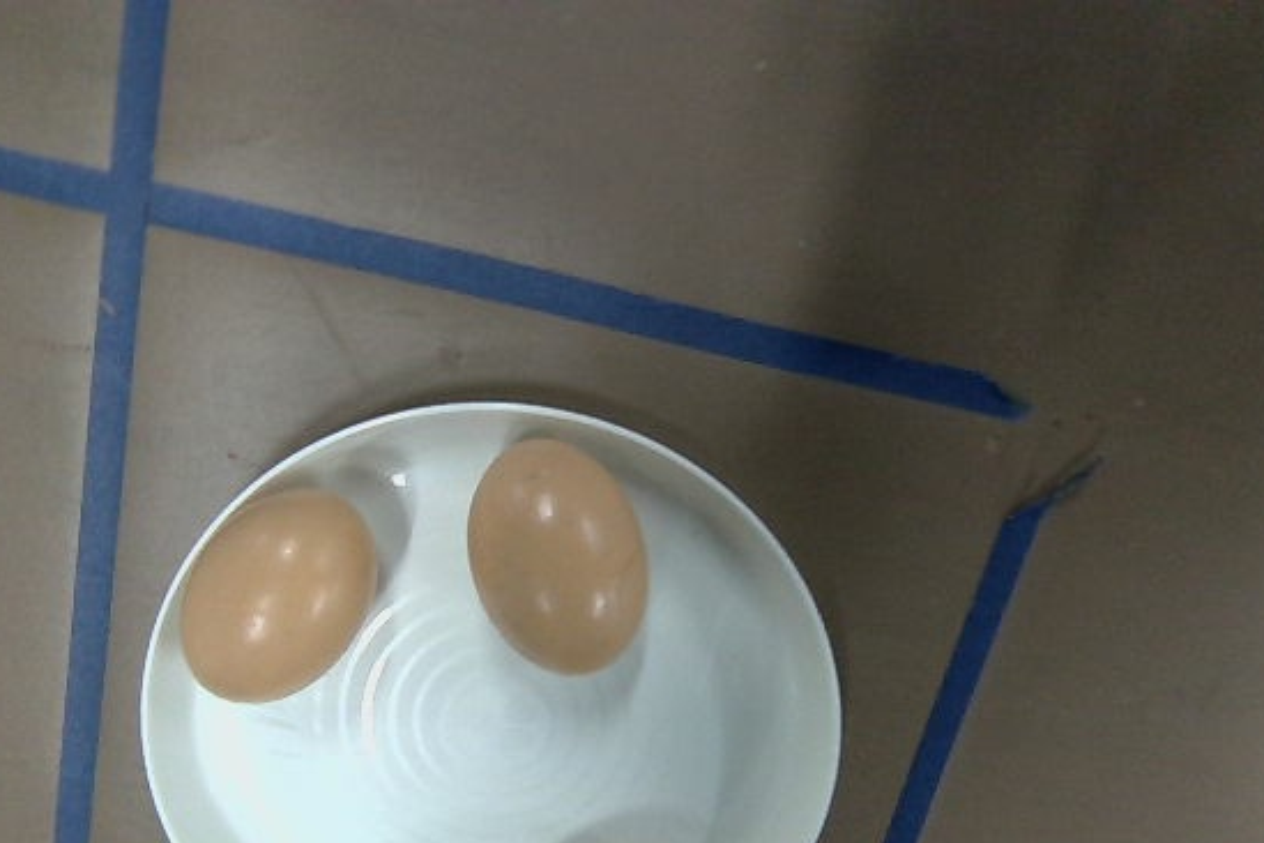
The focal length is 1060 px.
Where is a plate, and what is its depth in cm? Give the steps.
Position in the image: (436, 795)
Endpoints: (157, 815), (818, 614)
Size in the image = √((818 − 157)² + (815 − 614)²) = 691 px
Real size ≈ 18.8 cm
Depth = focal length × real size ÷ size in the image = 1060 × 18.8 ÷ 691 = 28.8 cm
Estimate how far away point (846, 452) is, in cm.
28.1
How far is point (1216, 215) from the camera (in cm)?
26.3
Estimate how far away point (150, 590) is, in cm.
29.1
